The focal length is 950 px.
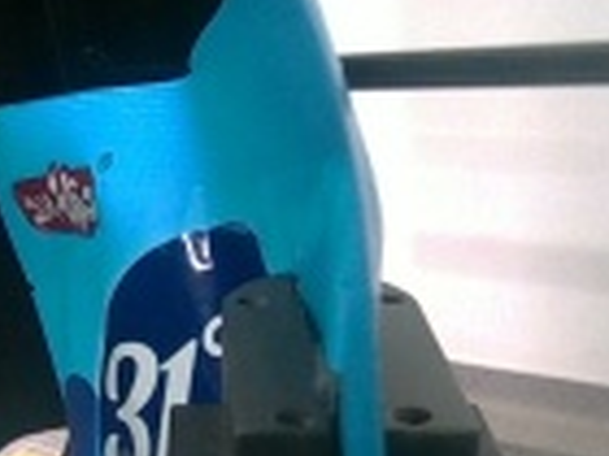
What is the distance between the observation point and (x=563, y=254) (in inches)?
69.15

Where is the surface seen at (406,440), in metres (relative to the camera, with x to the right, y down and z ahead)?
(0.008, 0.017, 0.076)

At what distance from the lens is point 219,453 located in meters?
0.09

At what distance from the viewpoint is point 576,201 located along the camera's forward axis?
5.604 feet

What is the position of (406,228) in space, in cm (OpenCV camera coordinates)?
(19.9, 0.3, 191.4)

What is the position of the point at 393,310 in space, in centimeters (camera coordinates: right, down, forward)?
(0.9, 0.9, 10.1)

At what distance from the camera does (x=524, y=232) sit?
178.1cm

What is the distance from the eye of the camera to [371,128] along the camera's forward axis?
73.98 inches

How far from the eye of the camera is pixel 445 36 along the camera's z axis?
5.716 feet

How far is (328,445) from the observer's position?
0.08 meters

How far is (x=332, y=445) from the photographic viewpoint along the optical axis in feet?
0.26

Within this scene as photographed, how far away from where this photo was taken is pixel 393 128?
1.85 metres
